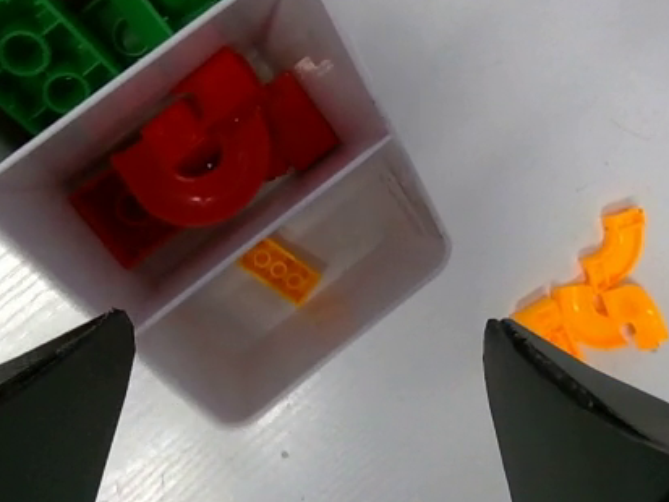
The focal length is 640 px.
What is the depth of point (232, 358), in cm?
26.0
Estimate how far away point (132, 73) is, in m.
0.144
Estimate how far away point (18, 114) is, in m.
0.182
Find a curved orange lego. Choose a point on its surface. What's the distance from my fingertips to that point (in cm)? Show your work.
Where the fingertips would meet: pixel (306, 327), depth ≈ 14.9 cm
Curved orange lego: pixel (605, 268), depth ≈ 28.9 cm
Ahead = object depth - fingertip depth = 28.9 - 14.9 = 14.0 cm
Right of the fingertips ≈ 13.1 cm
Down from the fingertips ≈ -1.0 cm
Total distance = √(ahead² + right² + down²) = √(14.0² + 13.1² + (-1.0)²) = 19.2 cm
